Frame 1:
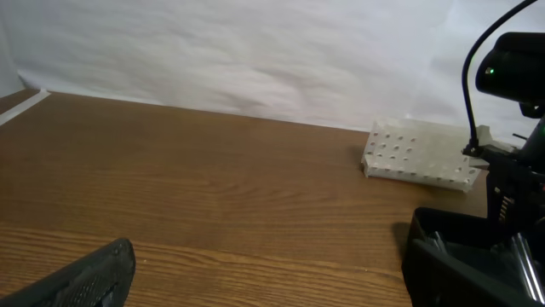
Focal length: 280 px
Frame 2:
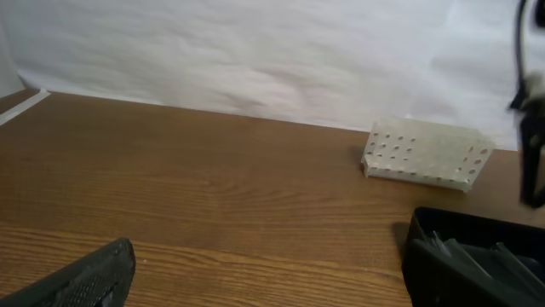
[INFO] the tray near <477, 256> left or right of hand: right
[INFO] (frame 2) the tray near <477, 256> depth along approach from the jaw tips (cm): 19.3
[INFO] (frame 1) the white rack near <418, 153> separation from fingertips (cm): 43.6
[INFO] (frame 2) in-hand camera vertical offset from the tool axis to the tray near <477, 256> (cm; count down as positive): 19.1
